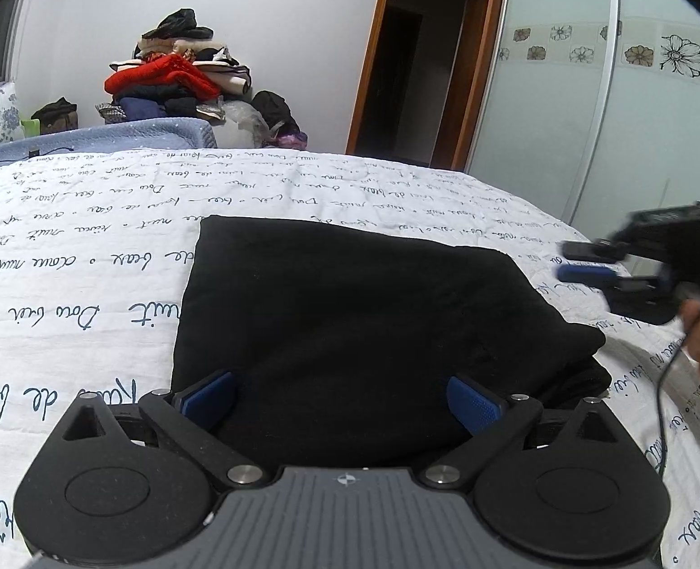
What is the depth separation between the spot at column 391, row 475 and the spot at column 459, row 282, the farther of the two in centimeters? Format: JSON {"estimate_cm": 15.8}
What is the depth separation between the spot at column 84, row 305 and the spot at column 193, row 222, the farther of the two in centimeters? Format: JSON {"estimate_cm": 12.6}
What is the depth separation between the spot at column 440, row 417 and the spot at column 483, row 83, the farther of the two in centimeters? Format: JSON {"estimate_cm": 118.7}
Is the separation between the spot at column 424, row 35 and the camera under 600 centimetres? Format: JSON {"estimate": true}
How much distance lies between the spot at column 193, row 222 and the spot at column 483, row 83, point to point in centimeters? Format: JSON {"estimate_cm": 158.9}
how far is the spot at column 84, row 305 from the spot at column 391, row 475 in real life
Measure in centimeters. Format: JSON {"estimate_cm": 21.3}
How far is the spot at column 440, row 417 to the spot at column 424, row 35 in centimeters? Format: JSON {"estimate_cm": 412.4}
